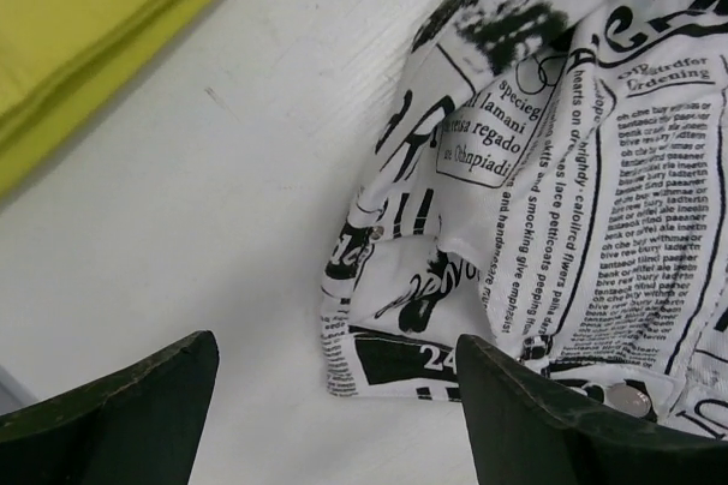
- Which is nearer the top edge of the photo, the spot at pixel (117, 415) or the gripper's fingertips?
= the gripper's fingertips
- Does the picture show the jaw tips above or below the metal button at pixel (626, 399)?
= above
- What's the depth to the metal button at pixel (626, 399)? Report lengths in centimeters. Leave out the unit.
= 21.5
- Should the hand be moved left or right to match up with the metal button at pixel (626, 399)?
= right
